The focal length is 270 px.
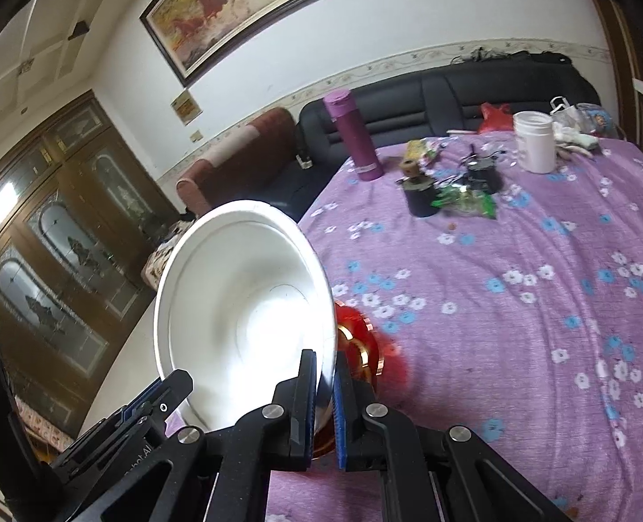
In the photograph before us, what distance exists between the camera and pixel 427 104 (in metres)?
1.200

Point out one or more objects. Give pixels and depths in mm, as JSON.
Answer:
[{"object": "purple flask", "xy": [354, 134], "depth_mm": 554}]

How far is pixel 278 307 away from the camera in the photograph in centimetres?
18.0

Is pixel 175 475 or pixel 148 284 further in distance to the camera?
pixel 148 284

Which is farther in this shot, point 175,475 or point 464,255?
point 464,255

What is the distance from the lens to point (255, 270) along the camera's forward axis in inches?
7.28

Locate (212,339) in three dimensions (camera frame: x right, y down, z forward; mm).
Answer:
(-82, 58, 188)

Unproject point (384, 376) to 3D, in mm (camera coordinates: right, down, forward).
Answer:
(68, 121, 267)

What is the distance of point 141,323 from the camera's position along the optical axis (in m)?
2.447

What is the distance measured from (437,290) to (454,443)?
11.28 inches

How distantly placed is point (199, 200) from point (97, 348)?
2301 mm

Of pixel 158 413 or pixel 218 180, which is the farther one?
pixel 218 180

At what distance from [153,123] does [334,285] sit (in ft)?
9.777

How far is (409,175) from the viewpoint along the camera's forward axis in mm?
417

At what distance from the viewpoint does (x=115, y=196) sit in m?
2.414

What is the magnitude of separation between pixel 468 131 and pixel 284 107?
4.243ft

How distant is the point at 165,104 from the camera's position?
2.033 metres

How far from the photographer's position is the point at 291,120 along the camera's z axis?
1.791 meters
